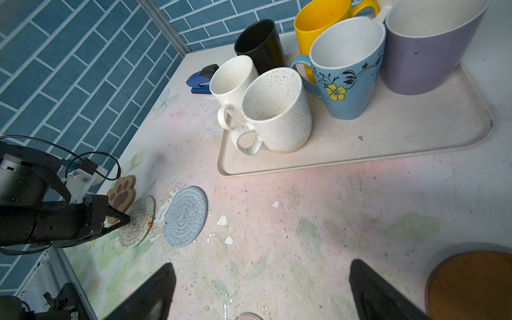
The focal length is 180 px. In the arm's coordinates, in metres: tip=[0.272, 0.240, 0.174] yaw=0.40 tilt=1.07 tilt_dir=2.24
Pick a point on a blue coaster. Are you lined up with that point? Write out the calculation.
Blue coaster: pixel (185, 214)
Where the gripper would land if lowered straight down: (316, 276)
Gap right in the image ≈ -0.228 m
Gap up in the image ≈ 0.100 m
Image right, in the arm's axes = (cos(yaw), sin(yaw)) = (cos(0.40), sin(0.40)) = (0.921, 0.389)
Image up, in the arm's axes = (-sin(yaw), cos(yaw)) = (-0.389, 0.921)
Move = gap right · image right + gap up · image up = -0.228 · (0.921, 0.389) + 0.100 · (-0.389, 0.921) = (-0.249, 0.003) m
New position = tip + move = (0.272, 0.240) + (-0.249, 0.003) = (0.023, 0.243) m
Distance to move = √((-0.249)² + 0.003²) = 0.249 m
Lined up (within 0.02 m)? 0.249 ≥ 0.02, so no
